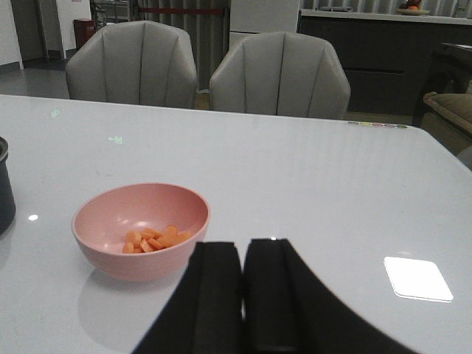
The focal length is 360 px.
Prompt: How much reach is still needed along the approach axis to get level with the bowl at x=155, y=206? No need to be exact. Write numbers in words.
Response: Eleven inches

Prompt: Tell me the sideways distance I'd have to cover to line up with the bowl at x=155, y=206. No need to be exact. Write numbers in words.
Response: Left: four inches

